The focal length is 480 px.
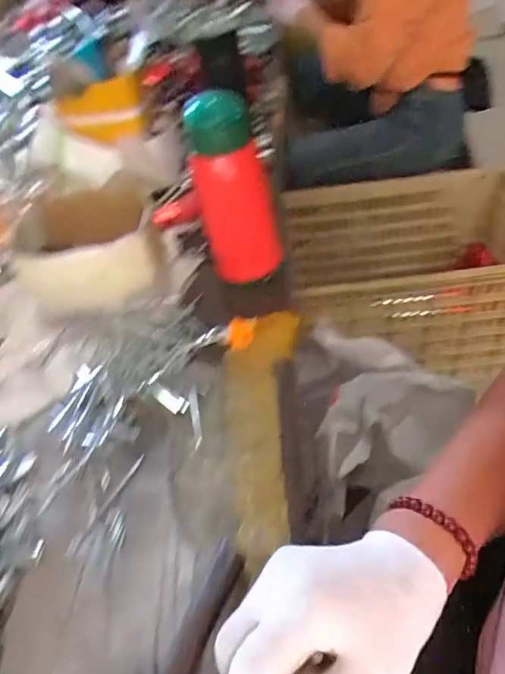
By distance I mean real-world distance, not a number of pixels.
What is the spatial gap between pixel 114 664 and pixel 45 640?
0.053 m

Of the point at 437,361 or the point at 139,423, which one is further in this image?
the point at 437,361

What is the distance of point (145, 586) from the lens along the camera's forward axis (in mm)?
347

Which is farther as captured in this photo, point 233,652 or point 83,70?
point 83,70

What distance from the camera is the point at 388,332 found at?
1087mm

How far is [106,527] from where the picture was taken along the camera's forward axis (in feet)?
1.256

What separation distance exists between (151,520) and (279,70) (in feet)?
4.526

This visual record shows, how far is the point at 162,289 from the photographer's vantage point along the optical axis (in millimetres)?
641

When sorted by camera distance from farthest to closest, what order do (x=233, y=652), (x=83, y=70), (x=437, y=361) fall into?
(x=437, y=361), (x=83, y=70), (x=233, y=652)

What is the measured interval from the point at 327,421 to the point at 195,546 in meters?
0.402

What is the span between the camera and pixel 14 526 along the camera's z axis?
373 mm

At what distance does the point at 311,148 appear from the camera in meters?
1.231

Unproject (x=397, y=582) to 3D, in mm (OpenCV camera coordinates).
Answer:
(79, 134, 263)

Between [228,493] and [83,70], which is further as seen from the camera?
[83,70]

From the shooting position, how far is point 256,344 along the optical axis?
19.88 inches

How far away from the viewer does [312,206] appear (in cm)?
132.7

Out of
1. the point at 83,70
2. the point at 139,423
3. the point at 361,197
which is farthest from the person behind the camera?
the point at 361,197

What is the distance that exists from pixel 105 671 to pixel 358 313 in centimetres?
82.7

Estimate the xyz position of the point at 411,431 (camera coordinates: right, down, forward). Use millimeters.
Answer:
(237, 141, 718)

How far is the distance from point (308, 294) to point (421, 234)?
2.165 feet

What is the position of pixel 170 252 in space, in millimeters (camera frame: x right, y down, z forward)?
(-114, -118, 672)

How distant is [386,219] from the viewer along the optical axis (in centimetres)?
136.7

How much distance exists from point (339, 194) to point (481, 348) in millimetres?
536
